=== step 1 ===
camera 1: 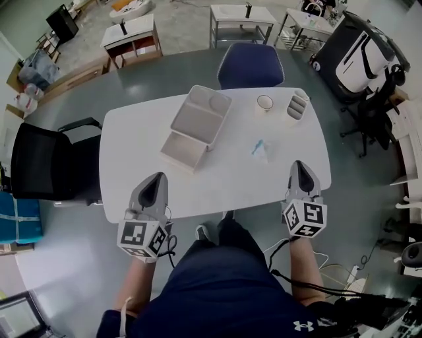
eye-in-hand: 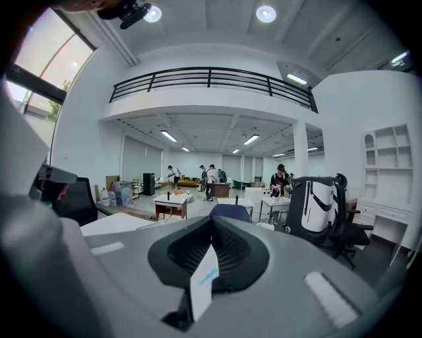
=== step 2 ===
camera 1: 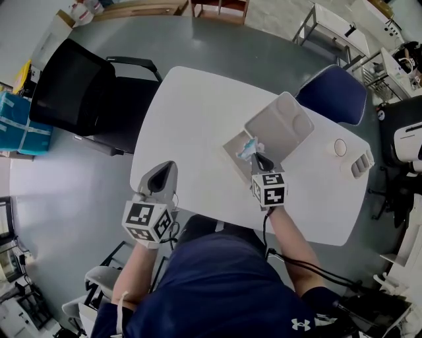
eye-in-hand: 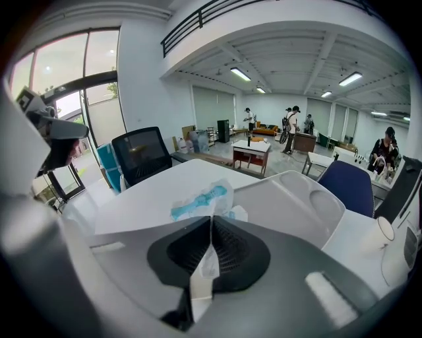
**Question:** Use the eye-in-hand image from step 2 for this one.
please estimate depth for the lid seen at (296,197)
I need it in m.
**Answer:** Roughly 0.18 m from the viewpoint.

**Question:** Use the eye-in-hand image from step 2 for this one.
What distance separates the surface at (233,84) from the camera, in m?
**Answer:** About 4.01 m from the camera.

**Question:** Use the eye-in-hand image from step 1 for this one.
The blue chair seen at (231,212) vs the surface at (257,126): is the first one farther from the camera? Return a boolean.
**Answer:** False

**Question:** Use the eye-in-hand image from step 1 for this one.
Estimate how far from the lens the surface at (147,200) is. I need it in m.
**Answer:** I'd say 3.37 m.

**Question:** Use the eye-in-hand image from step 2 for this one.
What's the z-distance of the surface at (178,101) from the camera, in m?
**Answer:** Depth: 2.79 m.

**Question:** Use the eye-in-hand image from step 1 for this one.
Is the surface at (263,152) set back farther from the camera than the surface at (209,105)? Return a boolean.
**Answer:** True

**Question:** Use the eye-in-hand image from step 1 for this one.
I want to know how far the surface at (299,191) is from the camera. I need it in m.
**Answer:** Maybe 1.30 m.

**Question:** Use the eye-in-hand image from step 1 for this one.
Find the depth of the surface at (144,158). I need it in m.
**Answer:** About 4.29 m.

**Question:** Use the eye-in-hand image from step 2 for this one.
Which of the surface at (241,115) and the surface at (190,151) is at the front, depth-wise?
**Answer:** The surface at (190,151) is the nearer one.

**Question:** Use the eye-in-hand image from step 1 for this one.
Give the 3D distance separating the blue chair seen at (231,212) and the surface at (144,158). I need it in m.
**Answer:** 5.02 m

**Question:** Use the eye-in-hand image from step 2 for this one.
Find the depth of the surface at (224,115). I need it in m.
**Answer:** 4.86 m, roughly.

